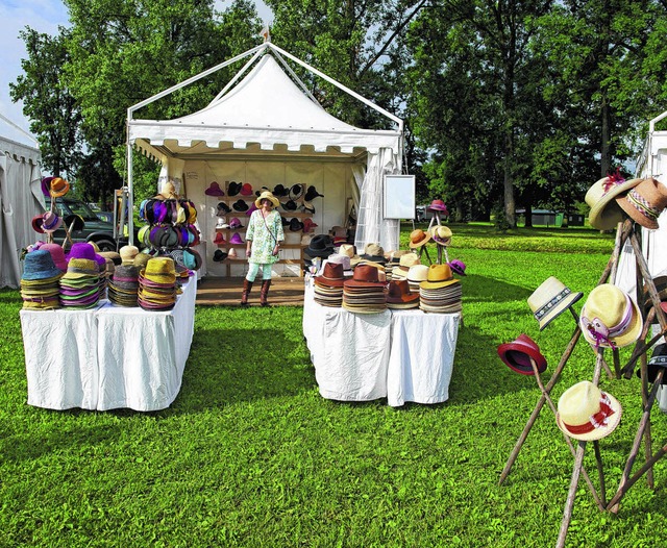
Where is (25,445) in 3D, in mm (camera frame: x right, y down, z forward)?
(-2029, 1129, 3793)

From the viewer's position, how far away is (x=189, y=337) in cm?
574

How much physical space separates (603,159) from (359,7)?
13516 mm

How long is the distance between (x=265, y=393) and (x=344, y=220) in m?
7.06

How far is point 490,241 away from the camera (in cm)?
2266

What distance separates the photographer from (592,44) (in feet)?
85.2

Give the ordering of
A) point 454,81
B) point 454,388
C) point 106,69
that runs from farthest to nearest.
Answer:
point 454,81 > point 106,69 > point 454,388

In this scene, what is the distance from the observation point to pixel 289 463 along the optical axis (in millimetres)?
3650

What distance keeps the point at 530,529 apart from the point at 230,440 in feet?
6.52

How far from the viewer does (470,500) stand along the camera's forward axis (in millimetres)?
3254

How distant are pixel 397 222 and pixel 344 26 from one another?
19.2 m

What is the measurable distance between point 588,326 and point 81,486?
2.87 metres

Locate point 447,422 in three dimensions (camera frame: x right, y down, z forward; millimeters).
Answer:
(862, 1121, 4348)

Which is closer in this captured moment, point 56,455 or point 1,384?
point 56,455

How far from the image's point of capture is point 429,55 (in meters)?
27.8

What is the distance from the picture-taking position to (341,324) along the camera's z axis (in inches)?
181

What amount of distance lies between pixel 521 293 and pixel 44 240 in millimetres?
9436

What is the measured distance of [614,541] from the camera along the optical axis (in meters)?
2.90

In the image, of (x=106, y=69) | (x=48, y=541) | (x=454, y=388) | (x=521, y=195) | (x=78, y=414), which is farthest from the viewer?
(x=521, y=195)

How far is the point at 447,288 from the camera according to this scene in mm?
4582

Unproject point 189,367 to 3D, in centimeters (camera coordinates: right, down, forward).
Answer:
(-137, 89, 548)

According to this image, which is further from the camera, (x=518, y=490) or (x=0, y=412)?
(x=0, y=412)
